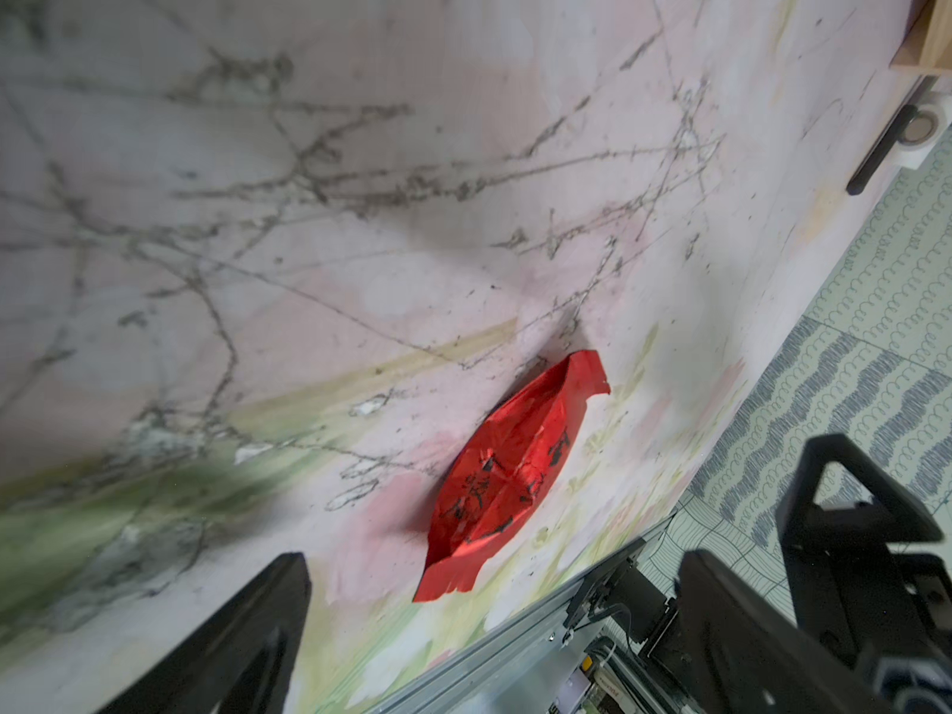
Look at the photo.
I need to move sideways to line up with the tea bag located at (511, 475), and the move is 0.6cm right.
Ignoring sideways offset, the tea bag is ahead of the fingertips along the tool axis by 4.3cm.
